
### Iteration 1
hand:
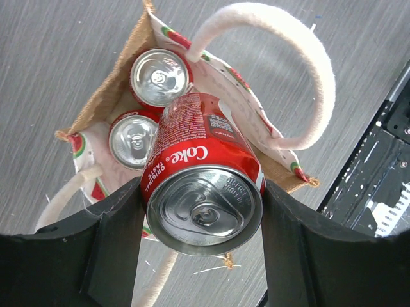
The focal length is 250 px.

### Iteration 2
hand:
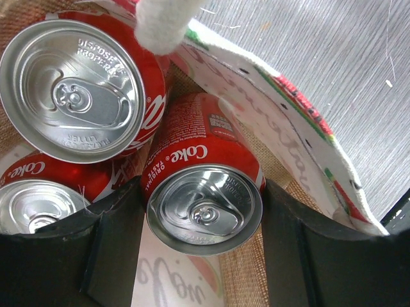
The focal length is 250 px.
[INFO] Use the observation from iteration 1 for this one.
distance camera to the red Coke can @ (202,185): 4.5 inches.
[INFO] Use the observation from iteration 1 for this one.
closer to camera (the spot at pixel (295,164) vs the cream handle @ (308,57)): The cream handle @ (308,57).
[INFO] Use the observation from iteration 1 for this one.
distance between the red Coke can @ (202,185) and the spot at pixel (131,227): 1.4 inches.
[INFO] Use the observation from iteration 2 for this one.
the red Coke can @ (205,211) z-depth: 4.3 inches.
